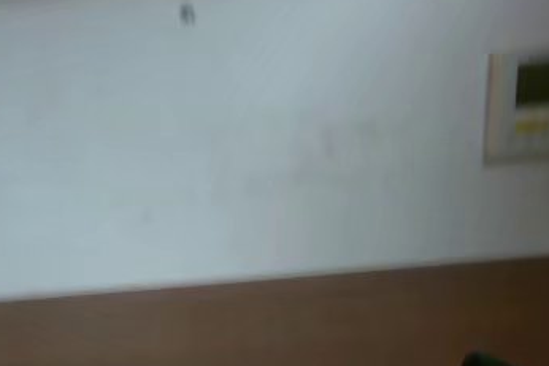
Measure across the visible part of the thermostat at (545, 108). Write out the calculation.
Physical size ≈ 12.6 cm
Edges: (545, 51), (545, 156)
Size in pixels = 156 − 51 = 105 px
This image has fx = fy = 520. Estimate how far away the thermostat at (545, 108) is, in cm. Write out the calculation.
Distance from the camera = focal length × physical size ÷ size in pixels = 520 × 12.6 ÷ 105 = 62.4 cm
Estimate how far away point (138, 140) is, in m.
0.630
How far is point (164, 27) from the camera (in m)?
0.592
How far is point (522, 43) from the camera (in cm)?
59.3
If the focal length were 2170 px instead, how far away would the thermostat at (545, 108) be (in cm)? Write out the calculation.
Distance from the camera = focal length × physical size ÷ size in pixels = 2170 × 12.6 ÷ 105 = 260.4 cm
